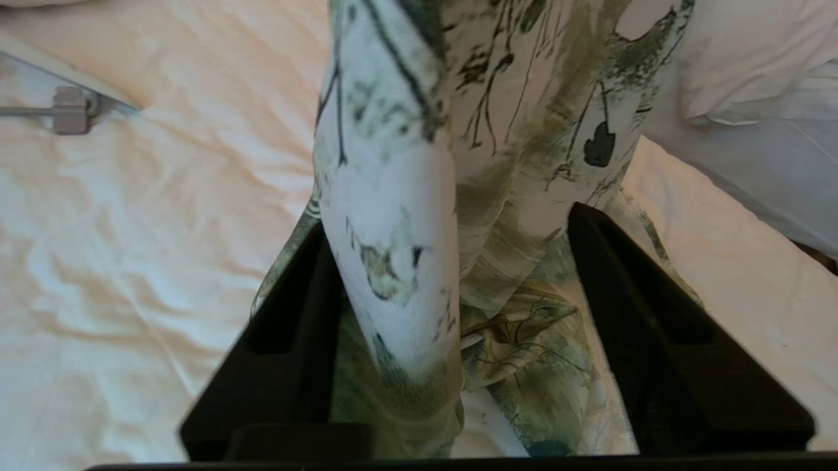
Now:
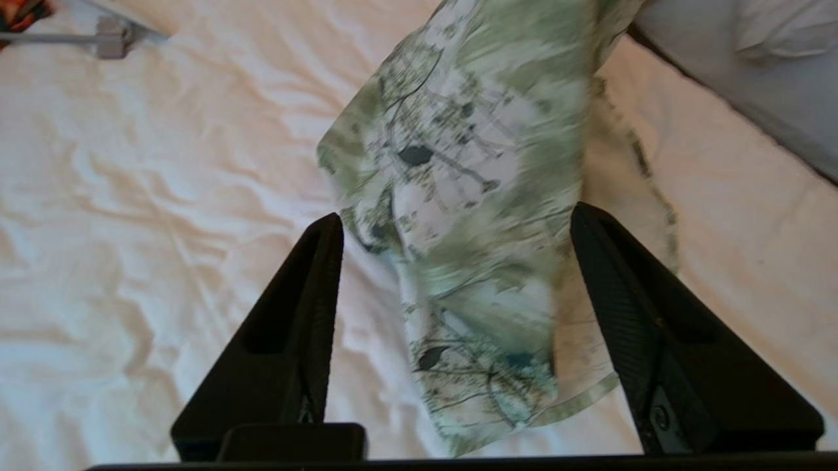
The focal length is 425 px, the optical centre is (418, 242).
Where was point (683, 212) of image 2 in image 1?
[706, 298]
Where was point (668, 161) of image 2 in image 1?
[679, 242]
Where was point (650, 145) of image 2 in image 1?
[659, 226]
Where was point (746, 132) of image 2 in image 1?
[737, 209]
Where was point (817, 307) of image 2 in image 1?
out of view
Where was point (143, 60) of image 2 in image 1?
[113, 137]
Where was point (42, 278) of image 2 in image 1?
out of view
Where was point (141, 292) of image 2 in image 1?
[135, 439]
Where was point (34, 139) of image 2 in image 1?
out of view
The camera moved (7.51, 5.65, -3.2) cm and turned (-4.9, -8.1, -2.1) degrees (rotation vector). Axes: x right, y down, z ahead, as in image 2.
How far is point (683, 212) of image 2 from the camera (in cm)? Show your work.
In image 1: (706, 298)
Lens distortion: small
With the camera's turn undone = (706, 298) rotated by (4.9, 8.1, 2.1) degrees = (798, 278)
Disparity in x = 798 - 683 = 115 px
Pixels from centre = 798 - 418 = 380 px
Depth = (focal length * move right - pixels from centre * move ahead) / disparity = (425 * 7.51 - 380 * (-3.2)) / 115 = (3191.75 - (-1216)) / 115 = 4407.75 / 115 = 38.3 cm
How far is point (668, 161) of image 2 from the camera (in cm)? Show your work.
In image 1: (679, 242)
Lens distortion: small
With the camera's turn undone = (679, 242) rotated by (4.9, 8.1, 2.1) degrees = (772, 215)
Disparity in x = 772 - 668 = 104 px
Pixels from centre = 772 - 418 = 354 px
Depth = (focal length * move right - pixels from centre * move ahead) / disparity = (425 * 7.51 - 354 * (-3.2)) / 104 = (3191.75 - (-1132.8)) / 104 = 4324.55 / 104 = 41.6 cm
